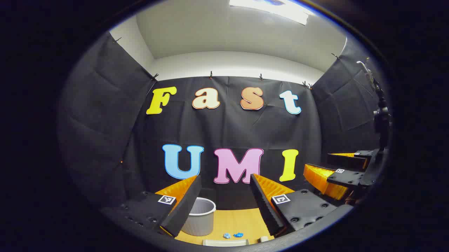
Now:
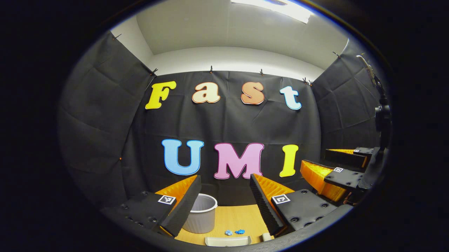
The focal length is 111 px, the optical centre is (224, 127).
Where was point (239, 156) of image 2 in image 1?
[238, 162]
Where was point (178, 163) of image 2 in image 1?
[178, 168]
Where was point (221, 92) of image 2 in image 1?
[221, 97]
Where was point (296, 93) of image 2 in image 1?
[295, 97]
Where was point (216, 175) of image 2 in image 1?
[215, 180]
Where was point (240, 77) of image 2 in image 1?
[240, 82]
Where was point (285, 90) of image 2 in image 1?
[284, 94]
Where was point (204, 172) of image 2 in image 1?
[204, 177]
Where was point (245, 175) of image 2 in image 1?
[244, 179]
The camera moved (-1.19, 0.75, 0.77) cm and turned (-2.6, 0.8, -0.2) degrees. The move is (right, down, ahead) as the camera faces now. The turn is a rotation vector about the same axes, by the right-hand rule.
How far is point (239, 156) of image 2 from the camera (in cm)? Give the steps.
Match in image 1: (238, 162)
Lens distortion: too large to triangulate
Depth: about 61.0 cm
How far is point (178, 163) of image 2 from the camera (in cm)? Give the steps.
Match in image 1: (178, 168)
Lens distortion: too large to triangulate
Depth: about 59.7 cm
